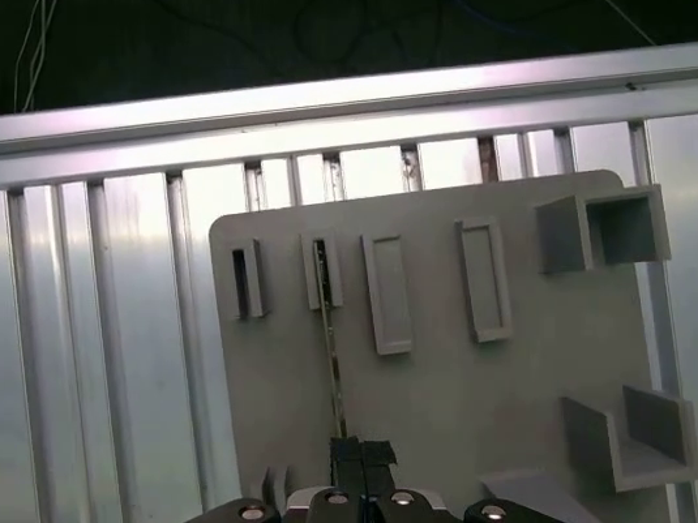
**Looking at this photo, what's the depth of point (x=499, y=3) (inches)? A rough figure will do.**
44 in

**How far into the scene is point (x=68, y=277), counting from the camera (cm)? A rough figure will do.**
25 cm

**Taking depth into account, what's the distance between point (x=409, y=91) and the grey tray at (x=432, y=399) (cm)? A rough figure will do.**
15 cm

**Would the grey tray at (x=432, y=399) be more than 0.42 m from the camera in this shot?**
no

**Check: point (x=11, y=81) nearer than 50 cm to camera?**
no

